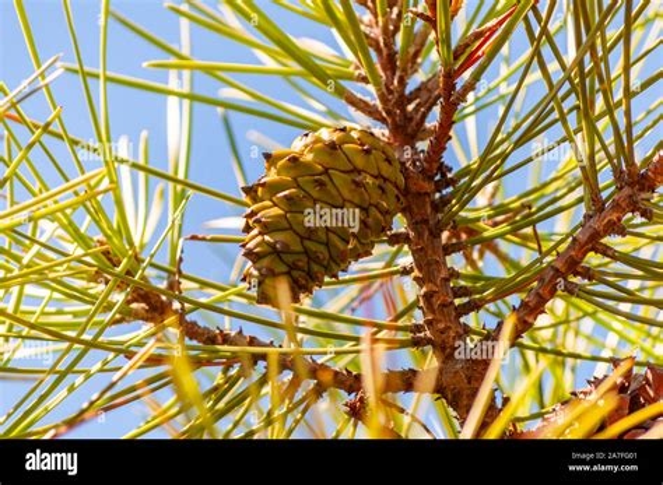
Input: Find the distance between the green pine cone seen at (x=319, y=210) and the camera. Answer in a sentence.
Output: It's about 38.4 cm away.
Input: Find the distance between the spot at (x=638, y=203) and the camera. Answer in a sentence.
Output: It's about 39.5 cm away.
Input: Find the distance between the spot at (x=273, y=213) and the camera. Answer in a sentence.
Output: It's about 38.2 cm away.
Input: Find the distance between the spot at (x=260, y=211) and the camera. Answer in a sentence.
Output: It's about 38.4 cm away.
